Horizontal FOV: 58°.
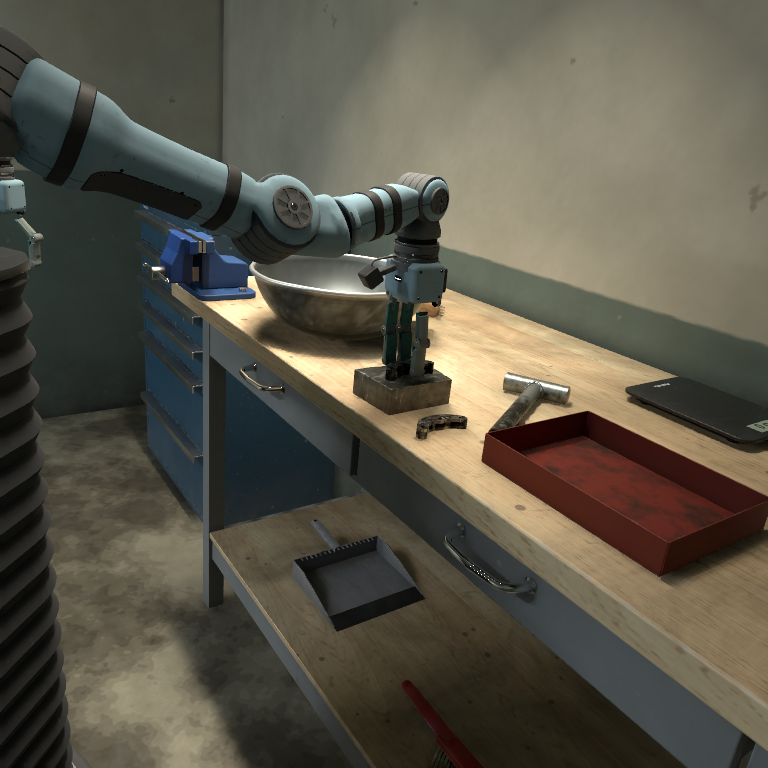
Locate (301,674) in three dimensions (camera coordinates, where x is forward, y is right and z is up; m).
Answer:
(1.427, -0.172, -0.604)

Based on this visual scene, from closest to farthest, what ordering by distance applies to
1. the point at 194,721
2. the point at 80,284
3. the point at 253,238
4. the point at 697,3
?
the point at 253,238 < the point at 697,3 < the point at 194,721 < the point at 80,284

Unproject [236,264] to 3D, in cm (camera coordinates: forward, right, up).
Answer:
(149.8, -32.2, 26.1)

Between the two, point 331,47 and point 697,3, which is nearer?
point 697,3

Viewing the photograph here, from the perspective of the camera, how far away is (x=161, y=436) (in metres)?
2.549

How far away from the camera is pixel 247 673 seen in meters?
1.679

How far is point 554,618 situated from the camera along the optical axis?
77.5 centimetres

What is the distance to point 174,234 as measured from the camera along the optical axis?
1.448 m

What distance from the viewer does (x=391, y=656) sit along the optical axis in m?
1.437

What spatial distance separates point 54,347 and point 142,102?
3.409 feet

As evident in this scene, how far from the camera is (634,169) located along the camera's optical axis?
4.233ft

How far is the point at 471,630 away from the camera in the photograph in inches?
60.43

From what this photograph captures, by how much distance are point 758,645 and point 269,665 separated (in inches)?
53.75

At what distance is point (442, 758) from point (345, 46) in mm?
1872

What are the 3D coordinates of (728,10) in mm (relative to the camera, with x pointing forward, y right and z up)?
(1112, 558, 605)

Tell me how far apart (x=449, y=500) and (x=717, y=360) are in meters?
0.661

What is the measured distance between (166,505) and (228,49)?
5.881ft

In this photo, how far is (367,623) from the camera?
5.003ft

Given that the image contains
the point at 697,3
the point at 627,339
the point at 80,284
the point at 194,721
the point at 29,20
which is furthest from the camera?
the point at 80,284

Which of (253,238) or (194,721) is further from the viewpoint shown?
(194,721)

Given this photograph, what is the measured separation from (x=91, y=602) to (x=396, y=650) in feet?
3.009

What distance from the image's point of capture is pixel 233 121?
2776 millimetres

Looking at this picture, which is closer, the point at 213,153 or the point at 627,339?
the point at 627,339
